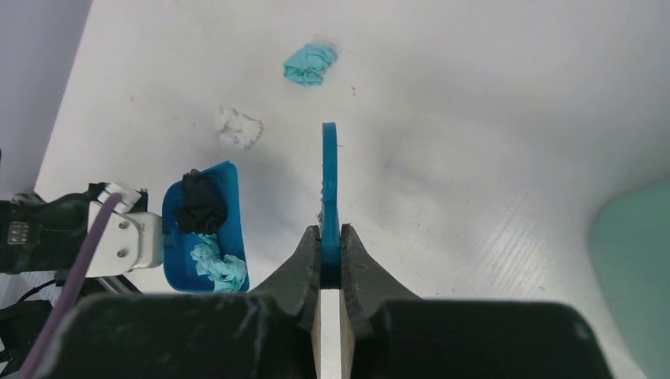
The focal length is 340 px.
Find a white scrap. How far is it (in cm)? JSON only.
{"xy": [238, 128], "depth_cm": 44.5}
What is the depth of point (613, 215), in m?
0.295
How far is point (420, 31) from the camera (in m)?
0.354
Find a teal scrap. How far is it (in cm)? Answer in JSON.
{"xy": [309, 65], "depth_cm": 38.4}
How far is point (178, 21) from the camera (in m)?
0.477
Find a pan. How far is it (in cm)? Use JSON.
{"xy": [179, 258], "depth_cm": 35.5}
